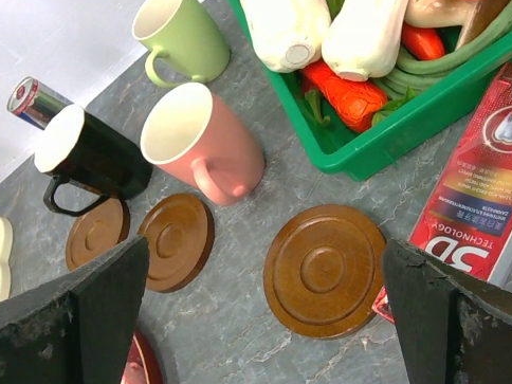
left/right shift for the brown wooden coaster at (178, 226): 9 centimetres left
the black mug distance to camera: 43 centimetres
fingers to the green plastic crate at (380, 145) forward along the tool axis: 14 centimetres
